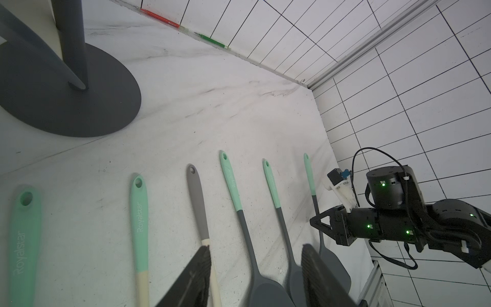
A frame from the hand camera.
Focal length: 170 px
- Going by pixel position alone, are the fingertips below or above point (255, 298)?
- above
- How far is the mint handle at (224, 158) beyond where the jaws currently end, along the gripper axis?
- about 23.9 centimeters
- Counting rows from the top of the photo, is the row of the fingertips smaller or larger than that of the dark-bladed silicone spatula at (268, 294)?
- smaller
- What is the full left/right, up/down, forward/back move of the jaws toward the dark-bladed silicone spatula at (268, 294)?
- 2.5 centimeters to the right / 25.2 centimeters down / 10.2 centimeters forward
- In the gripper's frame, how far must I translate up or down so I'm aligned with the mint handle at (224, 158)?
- 7.3 centimeters down
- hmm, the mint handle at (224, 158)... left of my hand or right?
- left
